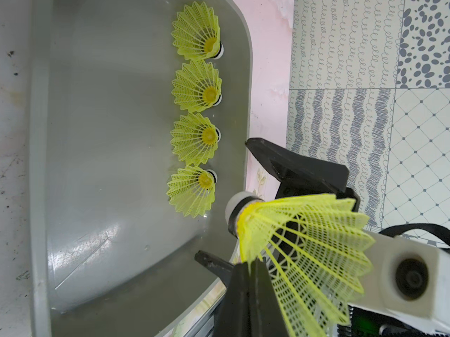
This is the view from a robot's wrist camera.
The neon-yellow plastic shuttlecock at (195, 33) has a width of 60 millimetres.
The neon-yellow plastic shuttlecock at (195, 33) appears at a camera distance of 302 millimetres.
